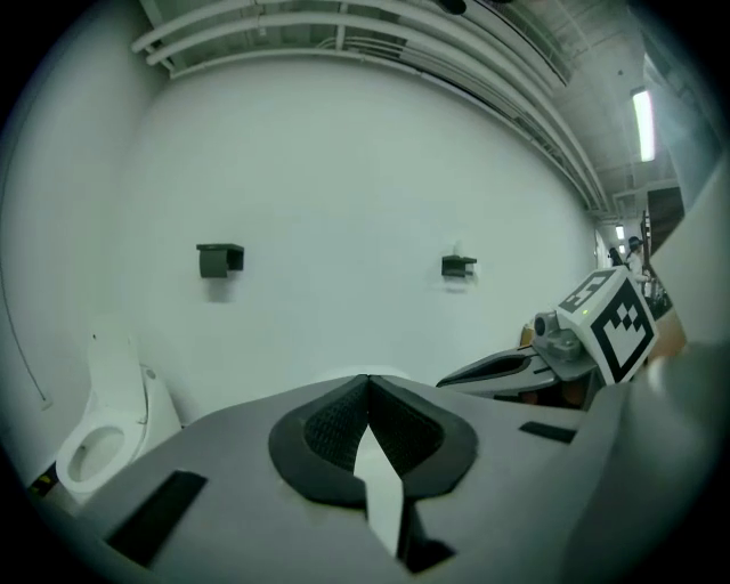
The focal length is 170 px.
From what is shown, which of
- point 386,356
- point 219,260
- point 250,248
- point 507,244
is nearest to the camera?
point 219,260

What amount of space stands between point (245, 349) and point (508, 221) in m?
1.786

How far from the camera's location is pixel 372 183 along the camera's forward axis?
2.471ft

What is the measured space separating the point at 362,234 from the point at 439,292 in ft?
1.630

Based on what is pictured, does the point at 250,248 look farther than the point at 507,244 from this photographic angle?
No

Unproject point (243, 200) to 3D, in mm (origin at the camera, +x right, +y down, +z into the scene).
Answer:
(-553, -418, 626)

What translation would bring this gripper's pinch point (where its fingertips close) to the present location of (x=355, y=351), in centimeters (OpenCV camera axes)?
(-6.0, 22.7, 67.8)

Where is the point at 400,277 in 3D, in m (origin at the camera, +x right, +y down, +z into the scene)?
(0.166, -0.071, 0.812)

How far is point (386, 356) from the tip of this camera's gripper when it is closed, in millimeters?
766

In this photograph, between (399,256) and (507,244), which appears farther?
(507,244)

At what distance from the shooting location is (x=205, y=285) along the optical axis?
24.12 inches

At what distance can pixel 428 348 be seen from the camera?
876 mm

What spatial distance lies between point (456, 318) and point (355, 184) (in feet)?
2.917

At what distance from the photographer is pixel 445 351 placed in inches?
35.72

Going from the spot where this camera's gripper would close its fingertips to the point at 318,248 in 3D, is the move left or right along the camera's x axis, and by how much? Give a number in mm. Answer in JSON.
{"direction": "left", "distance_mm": 215}

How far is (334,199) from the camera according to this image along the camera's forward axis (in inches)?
28.40

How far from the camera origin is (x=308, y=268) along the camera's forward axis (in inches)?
28.35

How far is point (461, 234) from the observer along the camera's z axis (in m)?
0.887

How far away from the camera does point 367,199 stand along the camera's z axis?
0.754 metres

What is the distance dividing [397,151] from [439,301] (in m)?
0.849

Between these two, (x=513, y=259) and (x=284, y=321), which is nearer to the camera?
(x=284, y=321)

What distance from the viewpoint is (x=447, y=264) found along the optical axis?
0.838 metres

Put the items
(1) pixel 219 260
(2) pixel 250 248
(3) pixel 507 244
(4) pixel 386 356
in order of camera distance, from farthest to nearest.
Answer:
(3) pixel 507 244 > (4) pixel 386 356 > (2) pixel 250 248 > (1) pixel 219 260

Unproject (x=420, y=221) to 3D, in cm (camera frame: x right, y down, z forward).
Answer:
(27.5, -36.1, 82.0)

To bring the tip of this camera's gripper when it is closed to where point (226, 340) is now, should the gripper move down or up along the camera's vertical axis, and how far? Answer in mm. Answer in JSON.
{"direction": "down", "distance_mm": 167}

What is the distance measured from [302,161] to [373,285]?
0.686 meters

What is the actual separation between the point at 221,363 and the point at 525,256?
6.841 ft
